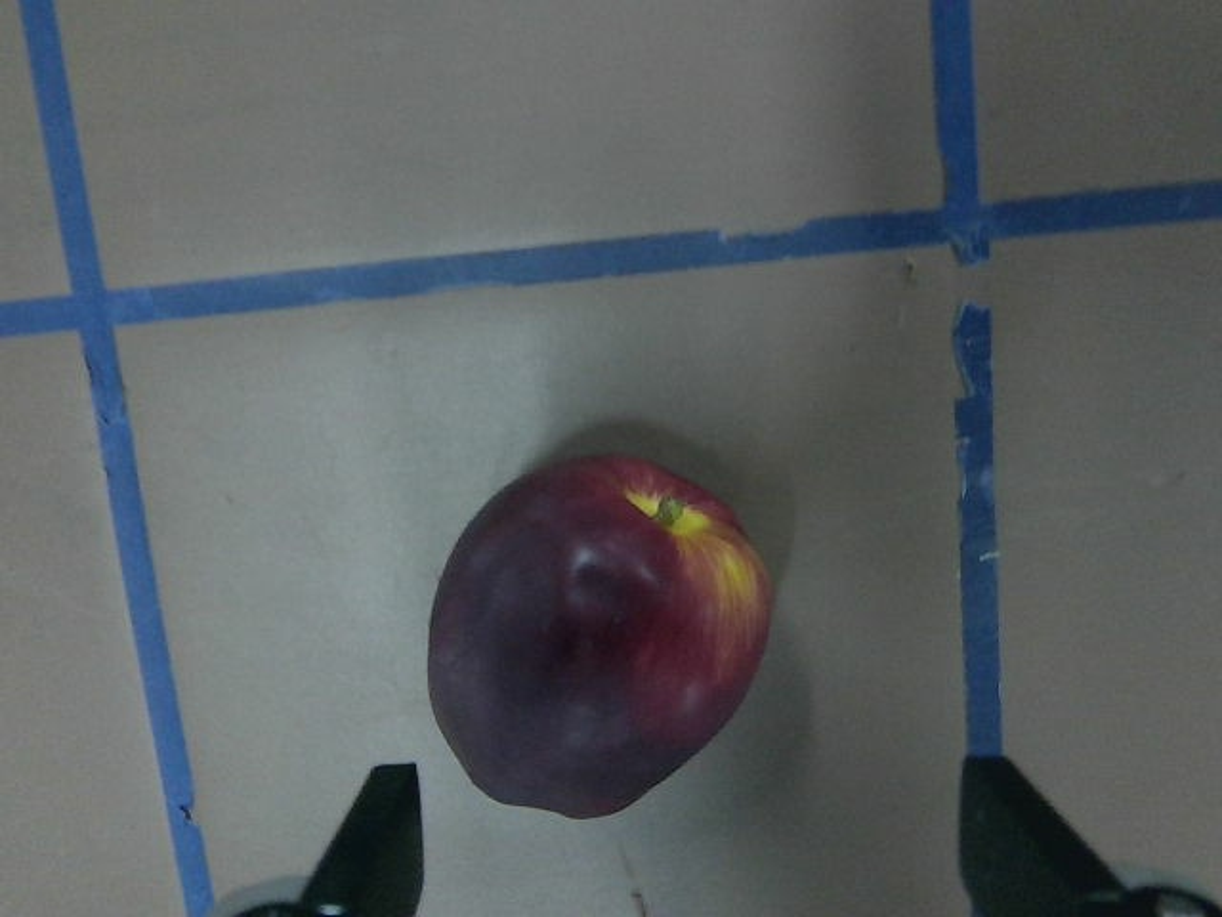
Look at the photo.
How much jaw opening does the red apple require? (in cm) approx. 8.7 centimeters
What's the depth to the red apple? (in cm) approx. 19.0 centimeters
